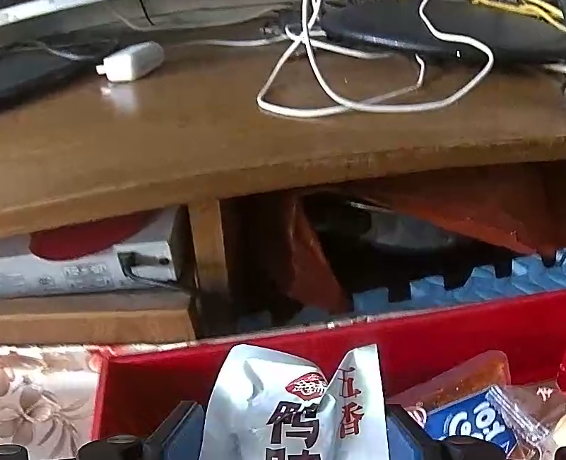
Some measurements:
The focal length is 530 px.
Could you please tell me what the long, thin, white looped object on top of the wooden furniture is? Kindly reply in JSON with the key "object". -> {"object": "cable"}
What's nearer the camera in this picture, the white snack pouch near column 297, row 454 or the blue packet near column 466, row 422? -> white snack pouch
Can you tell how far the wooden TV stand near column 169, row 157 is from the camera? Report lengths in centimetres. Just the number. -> 29.9
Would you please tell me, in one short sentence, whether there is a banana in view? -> No, there is no banana in view.
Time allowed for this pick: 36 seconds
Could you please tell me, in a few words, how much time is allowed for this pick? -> 36 seconds
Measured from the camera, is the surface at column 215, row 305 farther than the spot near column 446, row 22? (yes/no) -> no
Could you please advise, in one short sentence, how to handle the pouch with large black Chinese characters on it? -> Please grip it gently by its sides so that the packaging does not tear.
